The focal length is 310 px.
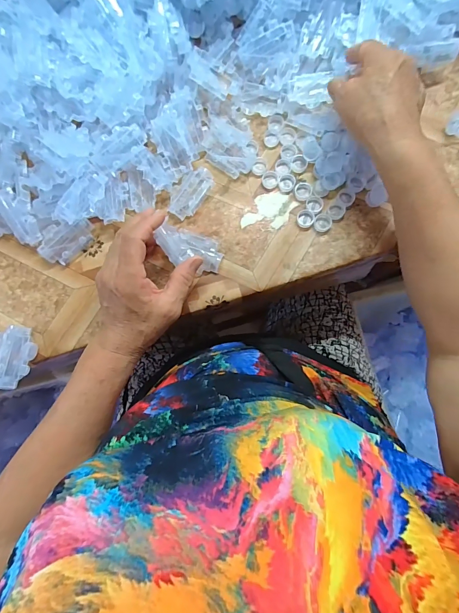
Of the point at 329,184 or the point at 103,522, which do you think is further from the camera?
the point at 329,184

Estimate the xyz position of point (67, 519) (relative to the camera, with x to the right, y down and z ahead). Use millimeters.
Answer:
(-101, 132, 200)

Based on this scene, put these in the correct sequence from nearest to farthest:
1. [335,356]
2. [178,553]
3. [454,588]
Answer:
[454,588], [178,553], [335,356]

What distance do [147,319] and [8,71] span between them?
0.316 m

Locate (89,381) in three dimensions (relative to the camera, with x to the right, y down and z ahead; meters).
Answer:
(-0.140, 0.075, 0.317)

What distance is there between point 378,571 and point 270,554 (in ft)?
0.175

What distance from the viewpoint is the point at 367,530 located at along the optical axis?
172 mm

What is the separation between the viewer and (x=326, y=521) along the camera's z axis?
17.7 cm

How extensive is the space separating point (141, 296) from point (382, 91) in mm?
297

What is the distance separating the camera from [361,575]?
0.161 meters

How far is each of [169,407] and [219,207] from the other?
24.1cm

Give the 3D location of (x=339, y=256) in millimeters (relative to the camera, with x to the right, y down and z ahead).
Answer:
(129, -59, 369)

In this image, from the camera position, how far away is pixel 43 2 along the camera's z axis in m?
0.352

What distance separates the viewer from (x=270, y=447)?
21.4 centimetres

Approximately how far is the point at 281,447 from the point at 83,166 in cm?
35.8

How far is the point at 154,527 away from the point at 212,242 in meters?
0.273

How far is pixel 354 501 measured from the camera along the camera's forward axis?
0.184 meters

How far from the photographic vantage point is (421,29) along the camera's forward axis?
353 millimetres

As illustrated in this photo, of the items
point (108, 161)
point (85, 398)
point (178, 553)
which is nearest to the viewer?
point (178, 553)

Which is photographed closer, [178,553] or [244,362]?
[178,553]

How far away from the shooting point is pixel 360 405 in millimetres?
362

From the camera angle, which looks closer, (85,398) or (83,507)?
(83,507)

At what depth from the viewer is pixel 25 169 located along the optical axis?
379mm
